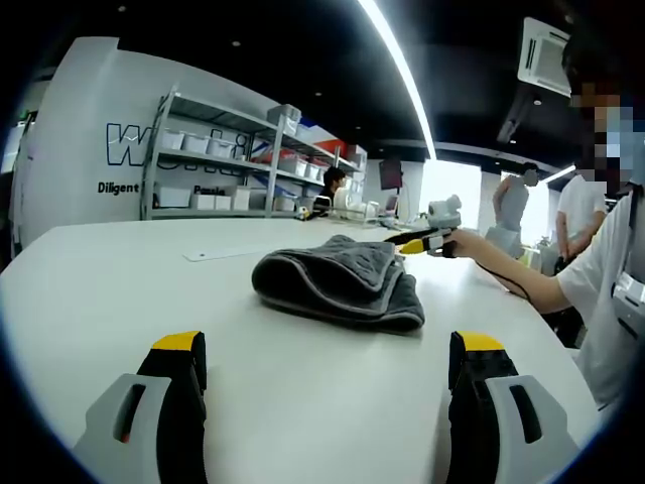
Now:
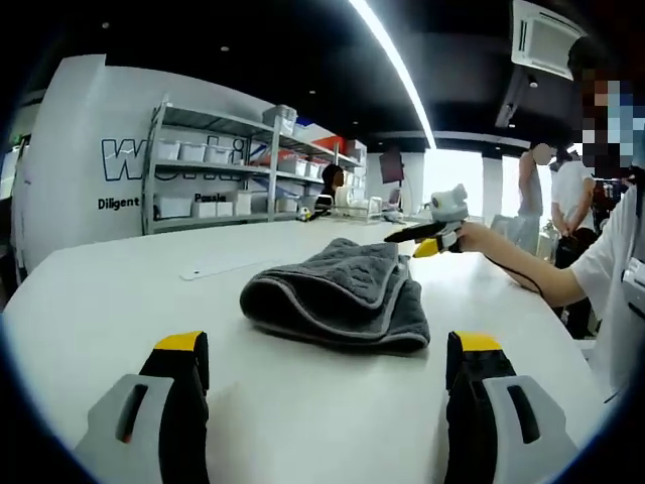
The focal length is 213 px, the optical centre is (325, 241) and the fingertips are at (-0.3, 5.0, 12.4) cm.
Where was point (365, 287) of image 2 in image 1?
[367, 272]
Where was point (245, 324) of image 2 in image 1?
[254, 301]
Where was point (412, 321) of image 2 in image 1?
[408, 305]
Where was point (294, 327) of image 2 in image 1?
[303, 303]
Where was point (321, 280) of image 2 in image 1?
[331, 261]
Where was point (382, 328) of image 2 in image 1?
[381, 309]
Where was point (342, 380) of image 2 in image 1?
[345, 354]
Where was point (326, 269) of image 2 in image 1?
[332, 254]
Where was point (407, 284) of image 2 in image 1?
[403, 276]
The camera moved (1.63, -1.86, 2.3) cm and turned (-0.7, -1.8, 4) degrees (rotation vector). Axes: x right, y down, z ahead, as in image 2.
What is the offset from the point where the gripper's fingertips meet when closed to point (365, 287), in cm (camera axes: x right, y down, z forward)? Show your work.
Match in image 1: (367, 272)
Lens distortion: small
Without the rotation = (367, 272) rotated by (0.7, 1.8, -4) degrees = (376, 266)
Shift in y = 266 − 287 = -21 px
Pixels from centre = 266 − 241 = 25 px
Depth = (focal length × move down − pixels from centre × move ahead) ÷ shift = (213 × (-1.86) − 25 × 2.3) ÷ (-21) = (-396.18 − 57.5) ÷ (-21) = -453.68 ÷ (-21) = 21.6 cm
Right of the camera ≈ 4.2 cm
Down from the camera ≈ 4.8 cm
From the fingertips = (right, down, depth) − fingertips = (4.2, 4.8, 21.6) − (-0.3, 5.0, 12.4) = (4.5, -0.2, 9.2) cm
Would the fingertips close on that exact spot? no
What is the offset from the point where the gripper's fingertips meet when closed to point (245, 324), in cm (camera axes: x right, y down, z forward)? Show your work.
Match in image 1: (254, 301)
Lens distortion: too large to triangulate
Estimated depth ≈ 20.6 cm
Right of the camera ≈ -8.6 cm
Down from the camera ≈ 8.9 cm
From the fingertips = (right, down, depth) − fingertips = (-8.6, 8.9, 20.6) − (-0.3, 5.0, 12.4) = (-8.3, 3.9, 8.2) cm
Would the fingertips close on that exact spot? no
